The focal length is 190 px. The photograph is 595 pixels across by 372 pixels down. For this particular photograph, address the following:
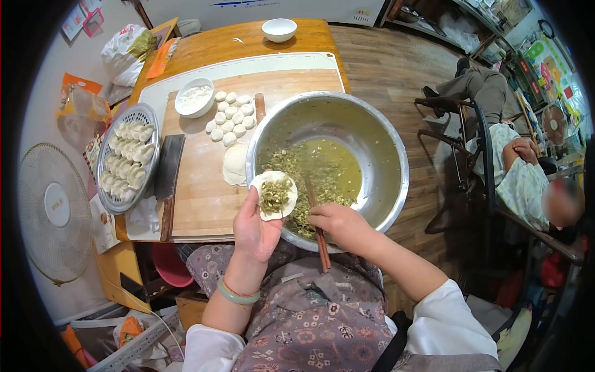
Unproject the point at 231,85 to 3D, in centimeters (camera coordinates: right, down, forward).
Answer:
(-24.0, -30.1, 50.1)

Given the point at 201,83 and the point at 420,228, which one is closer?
the point at 201,83

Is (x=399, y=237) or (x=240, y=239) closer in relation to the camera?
(x=240, y=239)

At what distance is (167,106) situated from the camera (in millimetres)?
471

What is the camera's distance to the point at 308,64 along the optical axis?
0.574 m

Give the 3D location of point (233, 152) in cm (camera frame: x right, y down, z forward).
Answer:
(-19.7, -7.9, 46.8)

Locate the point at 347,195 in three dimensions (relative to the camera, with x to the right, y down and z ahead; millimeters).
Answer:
(98, 35, 484)

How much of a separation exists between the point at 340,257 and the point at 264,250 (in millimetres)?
233

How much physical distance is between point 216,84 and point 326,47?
1.431 feet

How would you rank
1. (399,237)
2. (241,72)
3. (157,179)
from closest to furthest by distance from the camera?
(157,179), (241,72), (399,237)

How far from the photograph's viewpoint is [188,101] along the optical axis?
457 mm

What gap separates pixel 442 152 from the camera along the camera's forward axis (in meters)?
1.209

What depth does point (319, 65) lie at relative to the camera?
22.75 inches

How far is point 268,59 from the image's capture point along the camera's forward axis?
563 mm

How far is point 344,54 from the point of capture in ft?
4.138

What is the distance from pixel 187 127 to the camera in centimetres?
47.3

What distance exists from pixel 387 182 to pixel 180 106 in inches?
23.93

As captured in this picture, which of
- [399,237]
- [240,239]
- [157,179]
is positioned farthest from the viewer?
[399,237]

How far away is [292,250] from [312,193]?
0.533 feet

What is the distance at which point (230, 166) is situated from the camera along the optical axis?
46.1 cm

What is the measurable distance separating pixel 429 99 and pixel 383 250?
4.417 ft

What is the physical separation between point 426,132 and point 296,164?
1259 millimetres

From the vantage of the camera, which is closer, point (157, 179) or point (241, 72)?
point (157, 179)
